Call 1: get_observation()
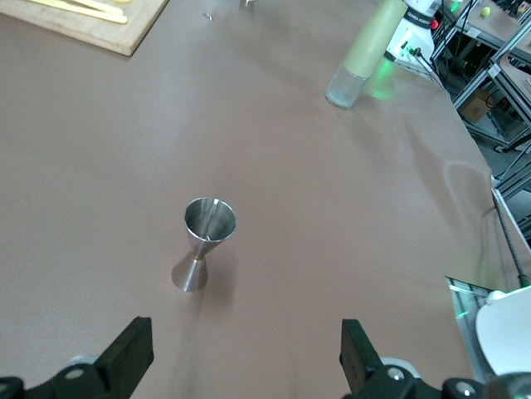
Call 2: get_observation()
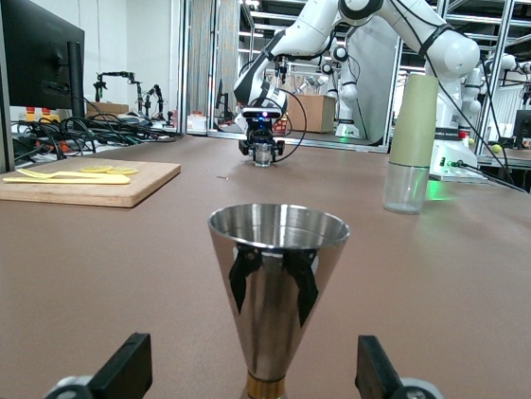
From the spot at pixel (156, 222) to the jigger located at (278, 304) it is 39.5 centimetres.
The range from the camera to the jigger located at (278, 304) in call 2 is 11.0 centimetres.
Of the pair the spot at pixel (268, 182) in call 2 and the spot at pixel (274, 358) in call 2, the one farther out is the spot at pixel (268, 182) in call 2.
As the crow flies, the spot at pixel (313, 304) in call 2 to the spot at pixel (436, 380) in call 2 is 15.7 centimetres.
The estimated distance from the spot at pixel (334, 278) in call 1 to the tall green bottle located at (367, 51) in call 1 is 48.2 centimetres.
